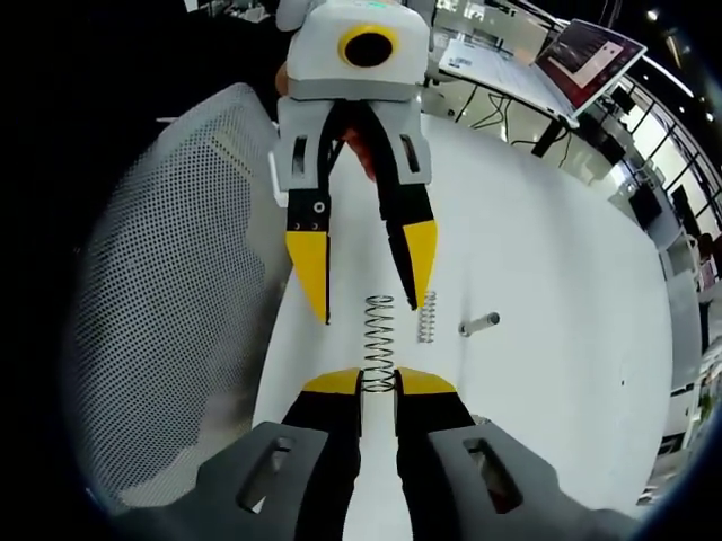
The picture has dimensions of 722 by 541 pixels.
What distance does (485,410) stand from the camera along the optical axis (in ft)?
0.656

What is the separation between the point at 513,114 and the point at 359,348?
3.379 meters

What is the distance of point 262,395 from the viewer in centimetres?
19.0

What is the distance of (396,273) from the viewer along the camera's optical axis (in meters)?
0.257

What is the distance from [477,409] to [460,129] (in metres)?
0.483

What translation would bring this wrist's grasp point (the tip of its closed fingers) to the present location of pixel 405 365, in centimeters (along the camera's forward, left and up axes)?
(9.1, -3.0, -3.4)

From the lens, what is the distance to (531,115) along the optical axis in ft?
7.707

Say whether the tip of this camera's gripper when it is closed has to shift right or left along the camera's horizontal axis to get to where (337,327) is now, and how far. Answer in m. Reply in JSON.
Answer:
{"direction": "left", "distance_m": 0.036}

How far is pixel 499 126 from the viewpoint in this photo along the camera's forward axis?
193.9 cm

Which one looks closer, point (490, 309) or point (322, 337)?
point (322, 337)

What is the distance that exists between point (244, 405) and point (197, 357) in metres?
0.103

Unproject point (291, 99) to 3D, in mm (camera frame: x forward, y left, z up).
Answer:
(107, 45, 96)

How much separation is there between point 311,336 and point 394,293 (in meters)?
0.094

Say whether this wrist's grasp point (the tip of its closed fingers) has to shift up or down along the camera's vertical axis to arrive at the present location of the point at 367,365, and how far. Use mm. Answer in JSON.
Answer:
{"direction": "down", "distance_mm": 32}

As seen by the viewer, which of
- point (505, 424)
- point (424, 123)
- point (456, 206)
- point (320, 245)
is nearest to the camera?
point (320, 245)

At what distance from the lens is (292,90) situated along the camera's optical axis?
0.099m

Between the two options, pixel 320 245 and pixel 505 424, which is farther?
pixel 505 424

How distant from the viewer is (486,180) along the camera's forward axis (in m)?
0.343

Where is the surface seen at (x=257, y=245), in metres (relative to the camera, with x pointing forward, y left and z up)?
(0.235, 0.120, 0.024)

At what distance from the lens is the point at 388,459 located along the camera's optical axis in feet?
0.571

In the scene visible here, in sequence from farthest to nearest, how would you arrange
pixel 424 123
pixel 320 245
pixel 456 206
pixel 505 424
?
pixel 424 123
pixel 456 206
pixel 505 424
pixel 320 245

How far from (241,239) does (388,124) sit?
174mm

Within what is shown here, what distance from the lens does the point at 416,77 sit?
100 millimetres

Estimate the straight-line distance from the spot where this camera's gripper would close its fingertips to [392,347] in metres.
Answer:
0.101

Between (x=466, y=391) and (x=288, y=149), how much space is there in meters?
0.258

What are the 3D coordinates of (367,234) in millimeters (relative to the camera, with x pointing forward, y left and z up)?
(274, 4, 37)
